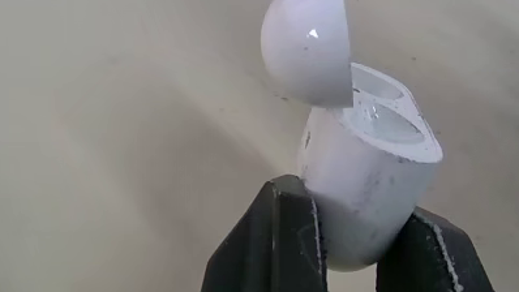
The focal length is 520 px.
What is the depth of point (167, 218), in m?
0.134
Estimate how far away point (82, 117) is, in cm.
14.7
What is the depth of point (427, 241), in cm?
7.6
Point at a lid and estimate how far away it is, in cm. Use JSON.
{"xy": [305, 42], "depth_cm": 7.0}
